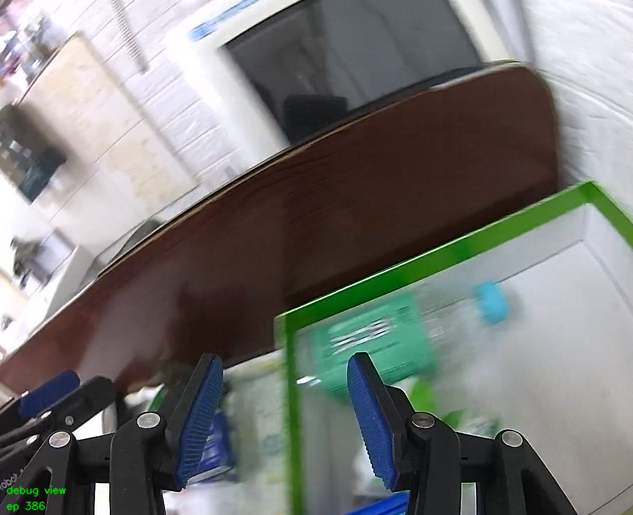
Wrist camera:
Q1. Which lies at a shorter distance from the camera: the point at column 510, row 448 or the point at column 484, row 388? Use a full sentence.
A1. In the depth comparison of the point at column 510, row 448 and the point at column 484, row 388, the closer one is the point at column 510, row 448.

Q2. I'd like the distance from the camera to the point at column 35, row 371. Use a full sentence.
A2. In this image, the depth of the point at column 35, row 371 is roughly 29.1 cm.

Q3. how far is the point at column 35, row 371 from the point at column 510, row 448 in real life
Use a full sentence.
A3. A straight line from the point at column 510, row 448 to the point at column 35, row 371 would be 51.6 cm long.

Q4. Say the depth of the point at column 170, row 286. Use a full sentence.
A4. The camera is separated from the point at column 170, row 286 by 21.1 cm.

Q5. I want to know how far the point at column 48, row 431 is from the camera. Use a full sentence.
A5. Relative to the camera, the point at column 48, row 431 sits at a depth of 9.4 cm.

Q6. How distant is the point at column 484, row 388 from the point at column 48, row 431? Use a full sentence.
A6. A string stretched from the point at column 48, row 431 to the point at column 484, row 388 would measure 26.5 cm.

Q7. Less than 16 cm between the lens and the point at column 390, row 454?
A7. Yes

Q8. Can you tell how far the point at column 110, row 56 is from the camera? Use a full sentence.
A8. Judging by eye, the point at column 110, row 56 is 46.2 cm from the camera.

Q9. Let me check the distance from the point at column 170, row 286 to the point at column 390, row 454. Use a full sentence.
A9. As the crow flies, the point at column 170, row 286 to the point at column 390, row 454 is 19.4 cm.

